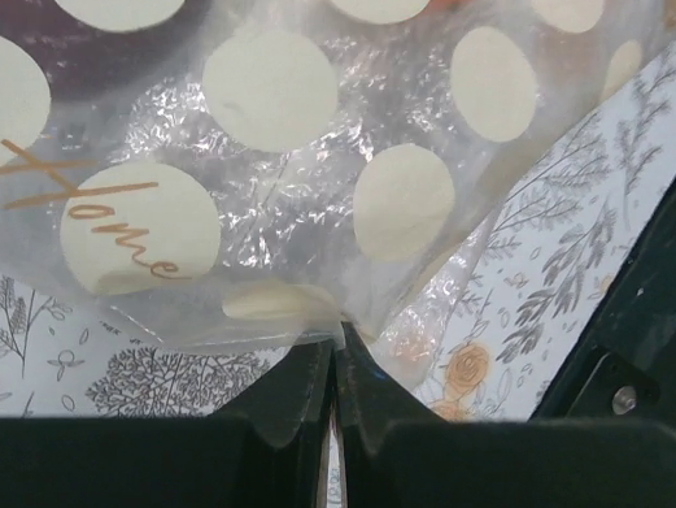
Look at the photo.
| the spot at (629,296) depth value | 32 centimeters |
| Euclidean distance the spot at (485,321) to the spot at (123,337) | 18 centimeters |
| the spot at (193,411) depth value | 23 centimeters |
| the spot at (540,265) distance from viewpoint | 28 centimeters |
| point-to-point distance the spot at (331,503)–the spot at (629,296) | 29 centimeters |
